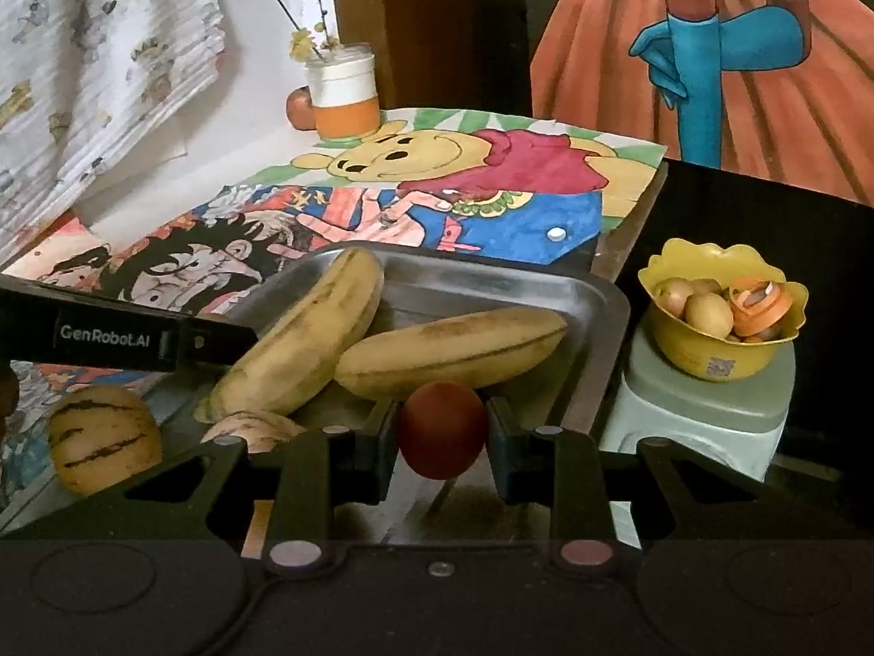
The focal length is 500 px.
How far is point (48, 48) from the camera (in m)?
0.32
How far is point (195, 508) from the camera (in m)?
0.06
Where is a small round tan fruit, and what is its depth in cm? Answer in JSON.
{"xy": [707, 314], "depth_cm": 49.4}
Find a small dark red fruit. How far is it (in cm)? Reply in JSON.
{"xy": [441, 428], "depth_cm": 13.5}
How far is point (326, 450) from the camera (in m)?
0.09
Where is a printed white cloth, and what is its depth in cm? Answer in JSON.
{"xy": [62, 8], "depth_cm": 31.2}
